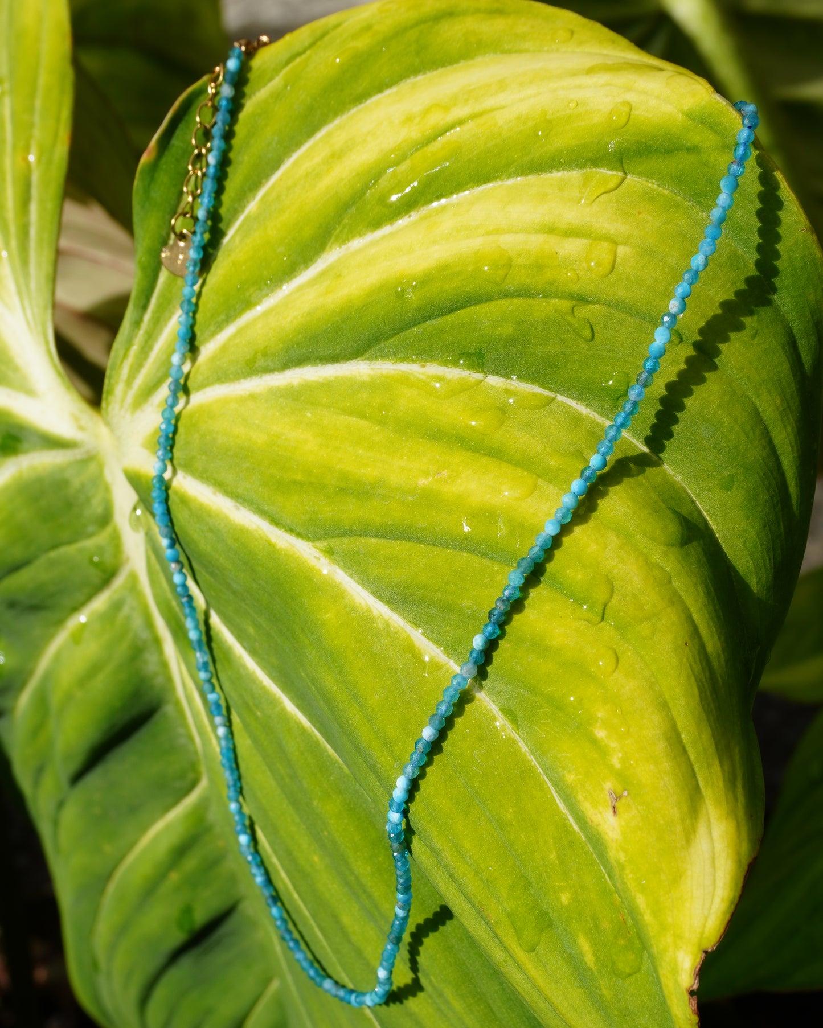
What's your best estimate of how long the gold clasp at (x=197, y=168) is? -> I'd put the gold clasp at (x=197, y=168) at 4.7 cm.
